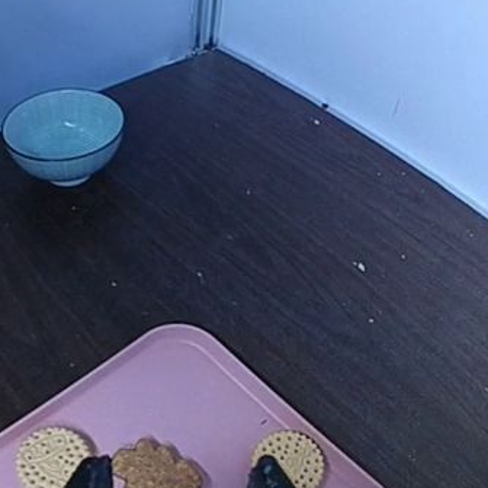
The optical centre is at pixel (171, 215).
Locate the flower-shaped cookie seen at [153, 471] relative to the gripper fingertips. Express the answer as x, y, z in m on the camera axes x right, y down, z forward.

(-0.013, 0.100, 0.176)

